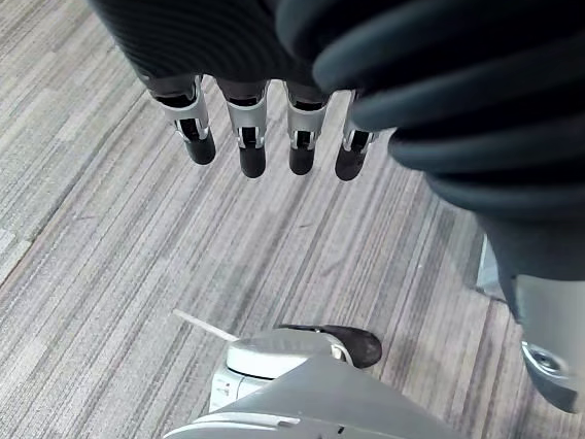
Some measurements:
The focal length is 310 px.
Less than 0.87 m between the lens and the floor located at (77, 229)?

yep

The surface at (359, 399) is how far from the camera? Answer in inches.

8.5 in

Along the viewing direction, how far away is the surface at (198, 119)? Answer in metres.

0.173 m

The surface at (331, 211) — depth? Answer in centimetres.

63.6 cm

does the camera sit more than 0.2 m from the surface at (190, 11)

nope

